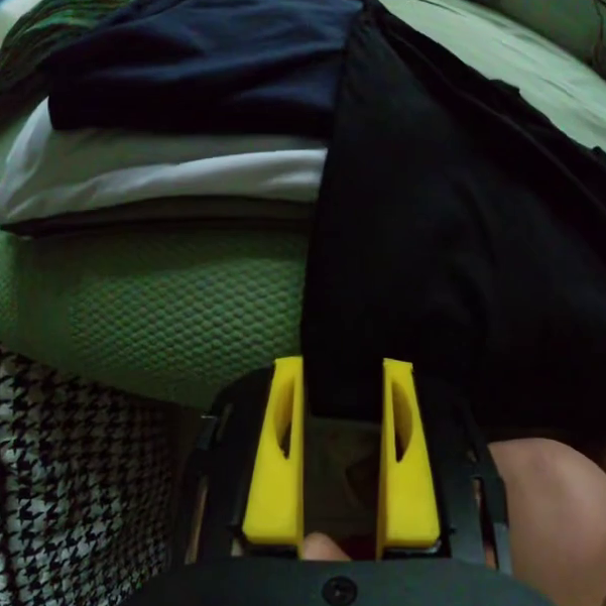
- Say which is nearer to the lens: the point at (212, 168) or the point at (163, 390).
- The point at (212, 168).
- Camera distance of the point at (307, 147)?
- 0.227 m.
- Give the depth of the point at (258, 145) relative to the camera.
- 0.224 m.
- how far away is the point at (185, 386) from the point at (163, 390)
- 0.028 m.
